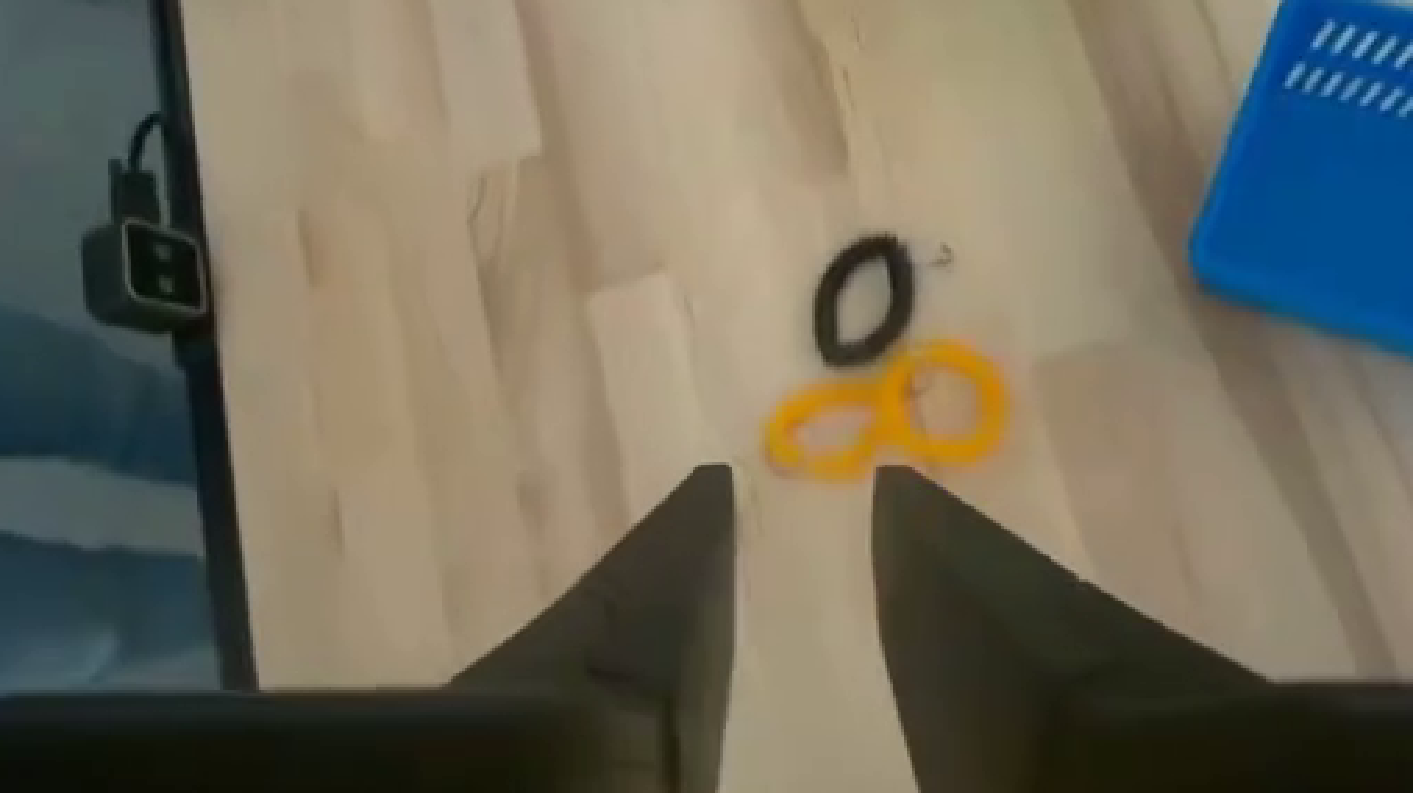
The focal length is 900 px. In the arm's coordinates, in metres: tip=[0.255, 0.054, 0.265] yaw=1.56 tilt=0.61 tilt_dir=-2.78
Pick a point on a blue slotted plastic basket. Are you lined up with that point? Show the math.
Blue slotted plastic basket: at (1408, 98)
Spot straight below the gripper: (916, 528)
Gap right in the image ~ 0.193 m
Gap up in the image ~ 0.162 m
Image right, in the arm's axes = (cos(yaw), sin(yaw)) = (cos(1.56), sin(1.56)) = (0.011, 1.000)
Image up, in the arm's axes = (-sin(yaw), cos(yaw)) = (-1.000, 0.011)
Move = gap right * image right + gap up * image up = 0.193 * (0.011, 1.000) + 0.162 * (-1.000, 0.011) = (-0.160, 0.195) m
Target = tip + move = (0.255, 0.054) + (-0.160, 0.195) = (0.095, 0.249) m
Length of the move = sqrt((-0.160)**2 + 0.195**2) = 0.252 m
Lined up (within 0.02 m)? 0.252 >= 0.02, so no
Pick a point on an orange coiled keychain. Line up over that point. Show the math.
Orange coiled keychain: at (883, 396)
Spot straight below the gripper: (916, 528)
Gap right in the image ~ -0.013 m
Gap up in the image ~ 0.055 m
Image right, in the arm's axes = (cos(yaw), sin(yaw)) = (cos(1.56), sin(1.56)) = (0.011, 1.000)
Image up, in the arm's axes = (-sin(yaw), cos(yaw)) = (-1.000, 0.011)
Move = gap right * image right + gap up * image up = -0.013 * (0.011, 1.000) + 0.055 * (-1.000, 0.011) = (-0.055, -0.012) m
Target = tip + move = (0.255, 0.054) + (-0.055, -0.012) = (0.200, 0.042) m
Length of the move = sqrt((-0.055)**2 + (-0.012)**2) = 0.056 m
Lined up before the move (within 0.02 m)? 0.056 >= 0.02, so no
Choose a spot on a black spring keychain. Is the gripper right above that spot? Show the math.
Black spring keychain: at (877, 249)
Spot straight below the gripper: (916, 528)
Gap right in the image ~ -0.012 m
Gap up in the image ~ 0.120 m
Image right, in the arm's axes = (cos(yaw), sin(yaw)) = (cos(1.56), sin(1.56)) = (0.011, 1.000)
Image up, in the arm's axes = (-sin(yaw), cos(yaw)) = (-1.000, 0.011)
Move = gap right * image right + gap up * image up = -0.012 * (0.011, 1.000) + 0.120 * (-1.000, 0.011) = (-0.120, -0.011) m
Target = tip + move = (0.255, 0.054) + (-0.120, -0.011) = (0.135, 0.043) m
Length of the move = sqrt((-0.120)**2 + (-0.011)**2) = 0.121 m
Lined up (within 0.02 m)? 0.121 >= 0.02, so no
